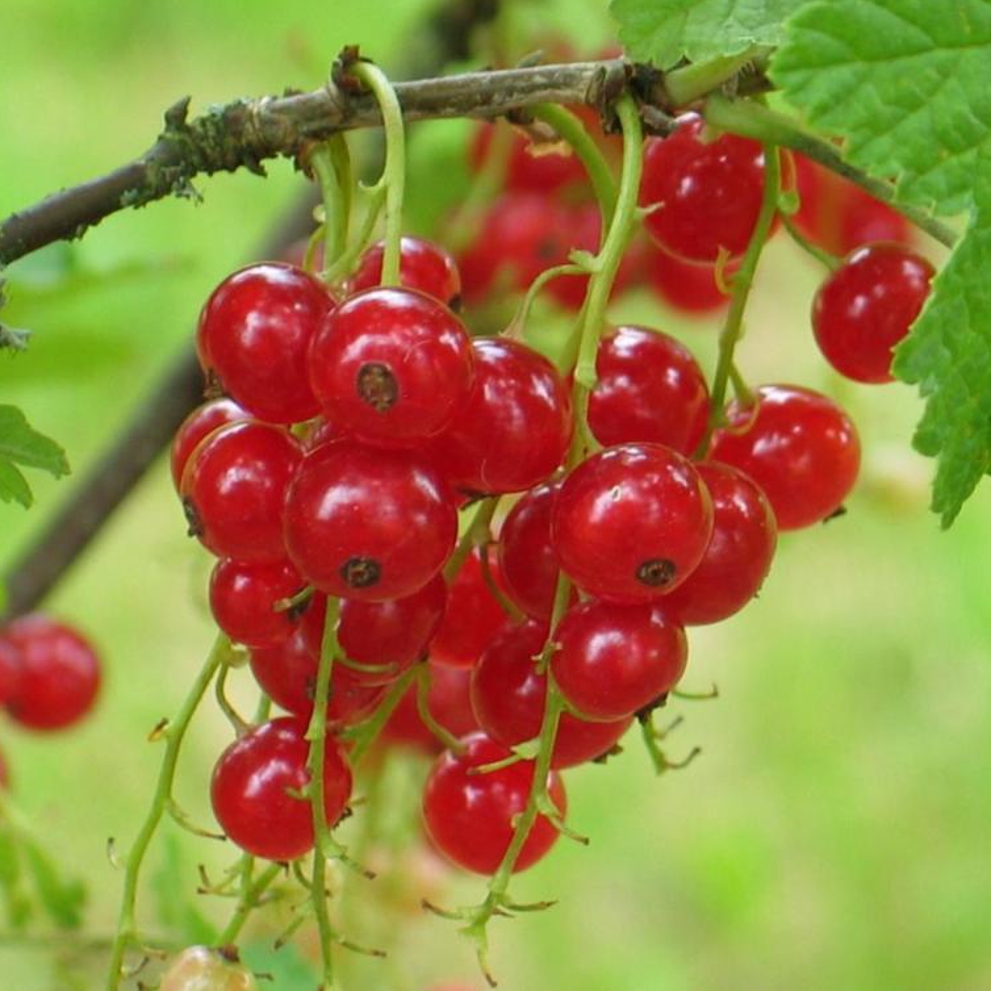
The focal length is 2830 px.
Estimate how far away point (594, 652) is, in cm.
15.7
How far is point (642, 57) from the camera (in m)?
0.160
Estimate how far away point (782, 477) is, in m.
0.174
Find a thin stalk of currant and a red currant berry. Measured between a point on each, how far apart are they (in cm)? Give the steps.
Thin stalk of currant: at (577, 450), depth ≈ 16.2 cm
Red currant berry: at (367, 521), depth ≈ 15.0 cm
Gap in the image plane ≈ 1.1 cm
Depth gap = 16.2 - 15.0 = 1.2 cm
Total distance = √(gap in the image plane² + depth gap²) = √(1.1² + 1.2²) = 1.6 cm
